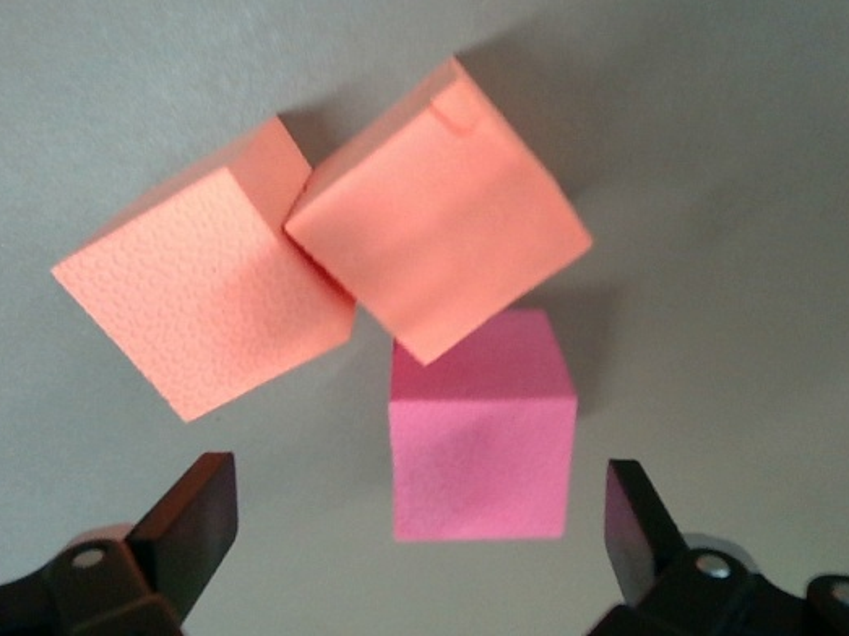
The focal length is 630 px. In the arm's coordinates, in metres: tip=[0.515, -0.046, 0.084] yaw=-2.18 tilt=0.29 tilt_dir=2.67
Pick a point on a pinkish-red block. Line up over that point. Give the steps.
Pinkish-red block: pixel (482, 417)
Where the gripper would land: (423, 411)
Error right in the image: about 0.019 m
Error up in the image: about -0.004 m
Image right, in the arm's axes = (cos(yaw), sin(yaw)) = (cos(-2.18), sin(-2.18)) = (-0.572, -0.820)
Image up, in the arm's axes = (-sin(yaw), cos(yaw)) = (0.820, -0.572)
Move = error right * image right + error up * image up = 0.019 * (-0.572, -0.820) + (-0.004) * (0.820, -0.572) = (-0.014, -0.013) m
Target = tip + move = (0.515, -0.046) + (-0.014, -0.013) = (0.501, -0.059) m
Length of the move = sqrt((-0.014)^2 + (-0.013)^2) = 0.019 m
Lined up before moving (within 0.02 m)? 0.019 < 0.02, so yes
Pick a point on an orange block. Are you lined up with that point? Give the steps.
Orange block: pixel (432, 214)
Where the gripper would land: (423, 411)
Error right in the image: about 0.005 m
Error up in the image: about 0.066 m
Image right, in the arm's axes = (cos(yaw), sin(yaw)) = (cos(-2.18), sin(-2.18)) = (-0.572, -0.820)
Image up, in the arm's axes = (-sin(yaw), cos(yaw)) = (0.820, -0.572)
Move = error right * image right + error up * image up = 0.005 * (-0.572, -0.820) + 0.066 * (0.820, -0.572) = (0.051, -0.042) m
Target = tip + move = (0.515, -0.046) + (0.051, -0.042) = (0.566, -0.088) m
Length of the move = sqrt(0.051^2 + (-0.042)^2) = 0.066 m
Lined up (within 0.02 m)? 0.066 >= 0.02, so no
